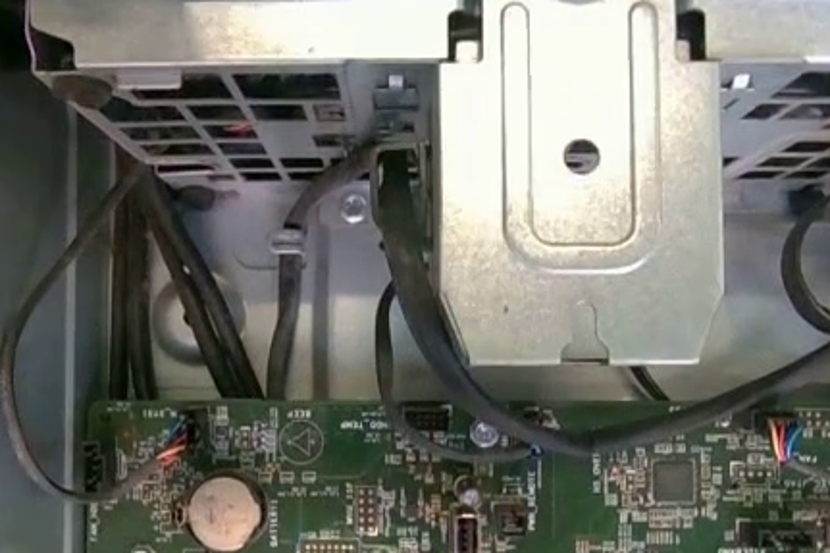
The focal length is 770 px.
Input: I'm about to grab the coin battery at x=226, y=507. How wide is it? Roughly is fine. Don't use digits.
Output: two centimetres
